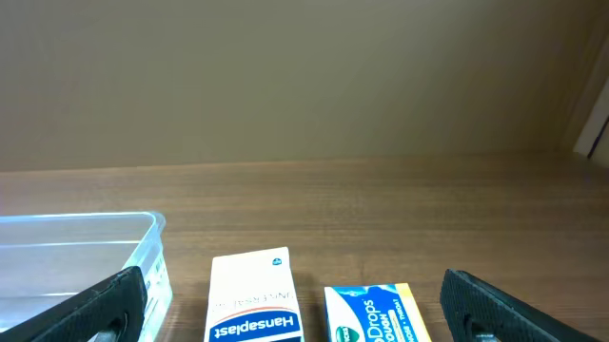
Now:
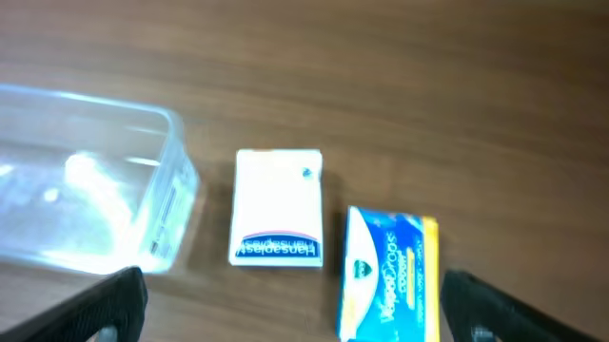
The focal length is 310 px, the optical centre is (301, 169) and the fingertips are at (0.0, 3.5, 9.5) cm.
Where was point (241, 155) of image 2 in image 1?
[216, 260]
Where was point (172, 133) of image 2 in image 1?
[155, 224]
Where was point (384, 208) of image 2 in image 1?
[357, 284]
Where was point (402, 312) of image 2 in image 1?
out of view
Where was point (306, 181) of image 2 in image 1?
[278, 267]
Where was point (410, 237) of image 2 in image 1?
[386, 299]
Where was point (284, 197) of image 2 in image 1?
[257, 282]
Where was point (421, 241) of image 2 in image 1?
[397, 300]
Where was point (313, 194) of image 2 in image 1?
[285, 276]
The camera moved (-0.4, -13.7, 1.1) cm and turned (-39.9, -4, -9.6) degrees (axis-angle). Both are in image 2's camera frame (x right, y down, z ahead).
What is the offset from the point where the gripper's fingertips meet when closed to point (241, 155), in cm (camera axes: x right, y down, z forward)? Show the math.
Same point in image 1: (216, 260)
Lens distortion: small
Corrected for the turn = (216, 260) rotated by (39.9, 4, 9.6) degrees = (240, 20)
Shift in y = 20 - 155 = -135 px
Pixels from centre = 20 - 169 = -149 px
Depth = (focal length * move down - pixels from centre * move ahead) / shift = (310 * (-13.7) - (-149) * 1.1) / (-135) = (-4247 - (-163.9)) / (-135) = -4083.1 / (-135) = 30.2 cm
Right of the camera = (x - centre x) * depth / focal length = (241 - 301) * 30.2 / 310 = -5.8 cm
Down from the camera = (y - centre y) * depth / focal length = (155 - 169) * 30.2 / 310 = -1.4 cm
Offset = (right, down, depth) - fingertips = (-5.8, -1.4, 30.2) - (0.0, 3.5, 9.5) = (-5.8, -4.9, 20.7) cm
If I closed now, would that point be between the fingertips? no
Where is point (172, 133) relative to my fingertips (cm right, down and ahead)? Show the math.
Same point in image 1: (155, 224)
Lens distortion: small
Corrected for the turn = (155, 224) rotated by (39.9, 4, 9.6) degrees = (172, -35)
Shift in y = -35 - 133 = -168 px
Pixels from centre = -35 - 169 = -204 px
Depth = (focal length * move down - pixels from centre * move ahead) / shift = (310 * (-13.7) - (-204) * 1.1) / (-168) = (-4247 - (-224.4)) / (-168) = -4022.6 / (-168) = 23.9 cm
Right of the camera = (x - centre x) * depth / focal length = (172 - 301) * 23.9 / 310 = -9.9 cm
Down from the camera = (y - centre y) * depth / focal length = (133 - 169) * 23.9 / 310 = -2.8 cm
Offset = (right, down, depth) - fingertips = (-9.9, -2.8, 23.9) - (0.0, 3.5, 9.5) = (-9.9, -6.3, 14.4) cm
If I closed now, would that point be between the fingertips? no
